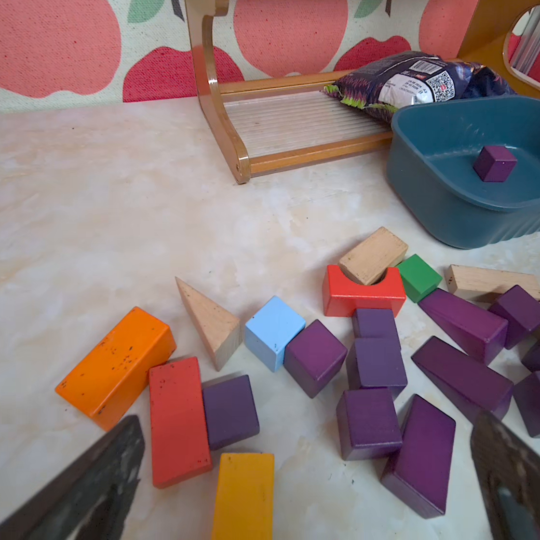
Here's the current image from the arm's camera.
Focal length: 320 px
Would a line sliding down from the top of the photo reach the orange block at [108, 380] before the purple brick at [416, 472]? yes
Project the centers of the light-blue cube at [275, 324] and the purple brick at [416, 472] onto the image's horizontal axis. Which end of the resulting interval, right or left, comes from the light-blue cube at [275, 324]? left
Going to the purple brick at [416, 472] after the orange block at [108, 380], would the gripper head left or right? right
To tow the orange block at [108, 380] farther from the light-blue cube at [275, 324], which way should the robot drag it, right or left? left
